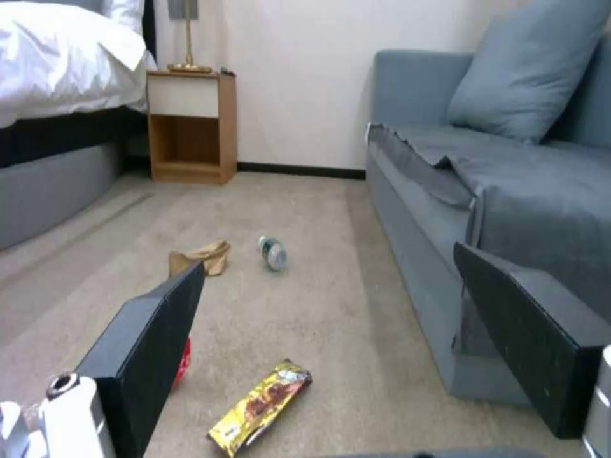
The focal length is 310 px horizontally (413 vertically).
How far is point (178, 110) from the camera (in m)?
1.606
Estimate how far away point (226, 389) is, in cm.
56.5
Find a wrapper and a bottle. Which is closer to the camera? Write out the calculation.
Wrapper: pixel (261, 408), depth ≈ 51.9 cm
Bottle: pixel (273, 252), depth ≈ 91.0 cm
Comparison: 51.9 < 91.0
Closer to the camera: wrapper
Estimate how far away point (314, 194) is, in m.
1.654
